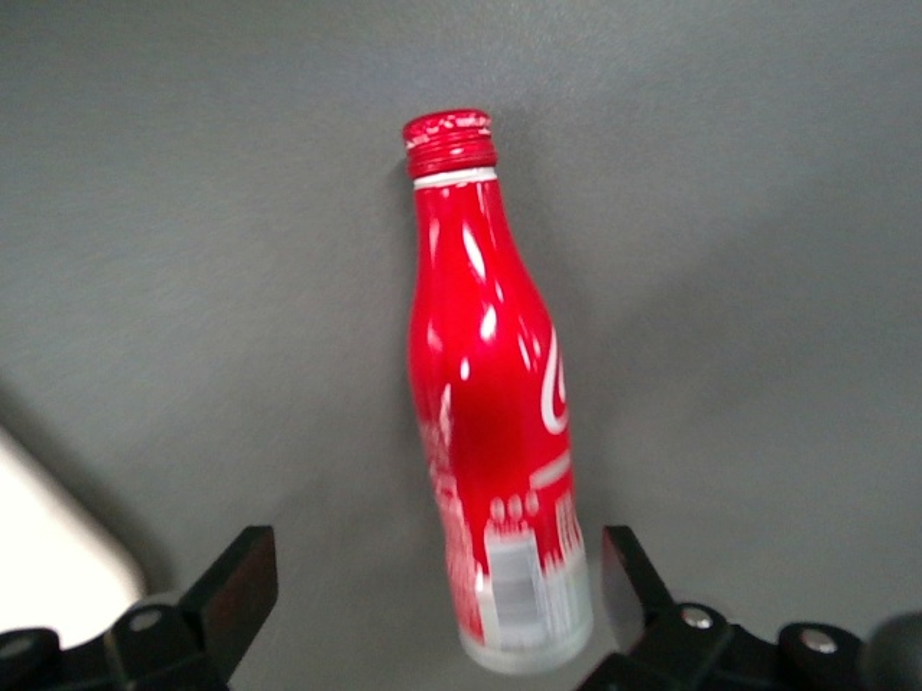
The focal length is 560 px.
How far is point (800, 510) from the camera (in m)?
0.23
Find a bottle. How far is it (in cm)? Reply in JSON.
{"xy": [484, 349], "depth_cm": 15.9}
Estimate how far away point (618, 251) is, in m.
0.21
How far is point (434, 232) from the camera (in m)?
0.17
